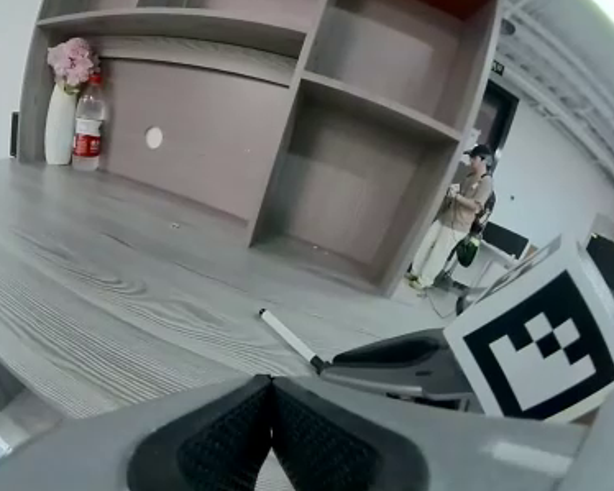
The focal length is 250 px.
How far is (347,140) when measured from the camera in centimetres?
45.4

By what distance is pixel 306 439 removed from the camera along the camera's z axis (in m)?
0.075

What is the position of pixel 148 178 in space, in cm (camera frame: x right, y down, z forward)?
(-36.3, -16.2, 49.6)

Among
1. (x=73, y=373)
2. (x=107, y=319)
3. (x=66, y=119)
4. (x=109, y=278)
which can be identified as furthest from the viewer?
(x=66, y=119)

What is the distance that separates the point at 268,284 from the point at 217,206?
28.1 cm

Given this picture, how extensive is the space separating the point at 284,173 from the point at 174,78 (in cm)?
31.4

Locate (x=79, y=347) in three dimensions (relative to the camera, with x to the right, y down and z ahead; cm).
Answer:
(-16.6, 7.6, 12.9)

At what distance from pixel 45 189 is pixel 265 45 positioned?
0.471 metres

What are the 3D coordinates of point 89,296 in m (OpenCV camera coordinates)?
(-0.198, 0.046, 0.173)

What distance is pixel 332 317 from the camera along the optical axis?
30.1 centimetres

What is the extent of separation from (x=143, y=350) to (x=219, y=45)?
51.8 centimetres

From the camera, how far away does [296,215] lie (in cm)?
50.5

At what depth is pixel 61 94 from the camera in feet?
1.146

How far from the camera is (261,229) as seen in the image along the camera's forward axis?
0.451m

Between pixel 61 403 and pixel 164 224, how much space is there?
30.8 cm

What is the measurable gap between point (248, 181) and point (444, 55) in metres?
0.459

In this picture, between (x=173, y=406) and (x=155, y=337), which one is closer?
(x=173, y=406)

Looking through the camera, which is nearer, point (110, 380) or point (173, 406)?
point (173, 406)

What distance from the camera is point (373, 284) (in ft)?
1.449

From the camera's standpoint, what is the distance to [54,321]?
0.439 feet

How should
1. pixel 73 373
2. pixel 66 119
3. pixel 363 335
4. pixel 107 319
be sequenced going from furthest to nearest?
1. pixel 66 119
2. pixel 363 335
3. pixel 107 319
4. pixel 73 373

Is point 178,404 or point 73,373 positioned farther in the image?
point 73,373

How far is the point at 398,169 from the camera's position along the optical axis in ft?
1.531
